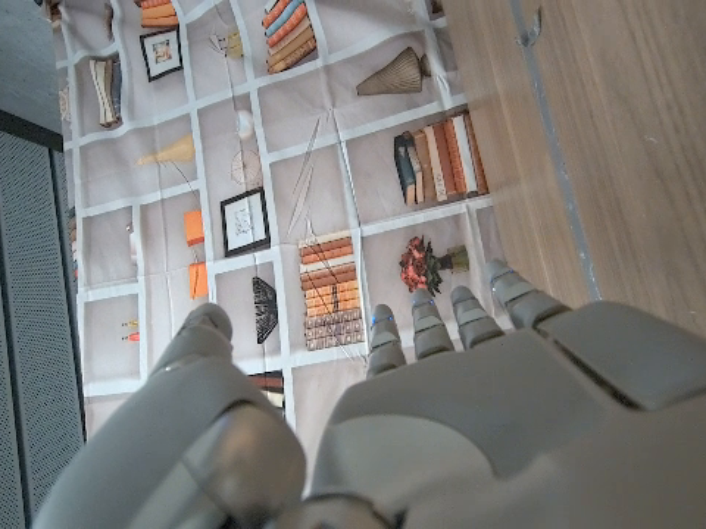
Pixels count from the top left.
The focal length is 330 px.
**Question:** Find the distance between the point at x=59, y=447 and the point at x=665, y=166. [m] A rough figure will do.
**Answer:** 1.69m

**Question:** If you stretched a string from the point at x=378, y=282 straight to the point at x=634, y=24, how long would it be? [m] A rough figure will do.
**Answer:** 0.44m

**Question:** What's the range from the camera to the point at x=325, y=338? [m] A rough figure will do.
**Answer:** 0.58m

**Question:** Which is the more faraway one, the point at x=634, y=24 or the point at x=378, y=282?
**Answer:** the point at x=378, y=282

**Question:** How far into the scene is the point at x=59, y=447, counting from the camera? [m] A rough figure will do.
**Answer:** 1.19m

